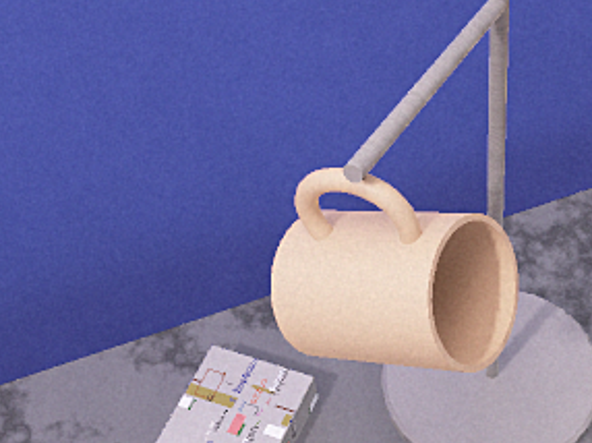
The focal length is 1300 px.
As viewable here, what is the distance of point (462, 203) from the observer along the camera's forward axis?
1.038 m

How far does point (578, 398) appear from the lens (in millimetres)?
843

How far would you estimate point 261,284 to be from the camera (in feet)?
3.379

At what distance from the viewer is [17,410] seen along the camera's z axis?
2.966 feet

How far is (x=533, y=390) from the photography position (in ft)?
2.793

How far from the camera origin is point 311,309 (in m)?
0.565

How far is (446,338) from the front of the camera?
58.1 cm

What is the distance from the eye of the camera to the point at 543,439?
827 mm
